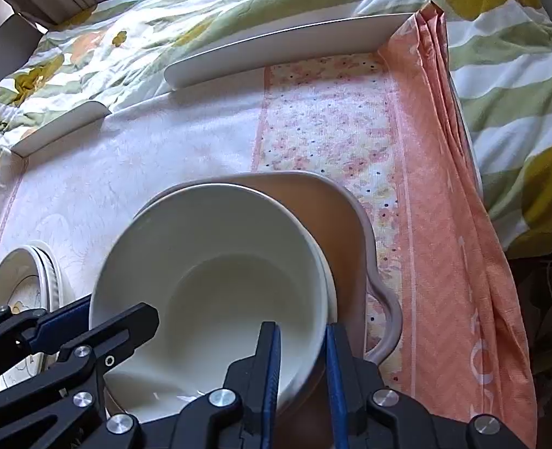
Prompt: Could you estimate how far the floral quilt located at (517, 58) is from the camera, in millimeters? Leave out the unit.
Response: 376

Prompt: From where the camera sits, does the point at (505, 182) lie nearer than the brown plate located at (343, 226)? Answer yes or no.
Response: No.

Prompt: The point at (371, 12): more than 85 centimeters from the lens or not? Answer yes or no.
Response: No.

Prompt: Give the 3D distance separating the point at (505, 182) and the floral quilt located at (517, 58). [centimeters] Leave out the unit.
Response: 23.1

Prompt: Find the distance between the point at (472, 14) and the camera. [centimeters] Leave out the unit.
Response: 42.6

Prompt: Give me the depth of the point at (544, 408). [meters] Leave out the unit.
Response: 0.515

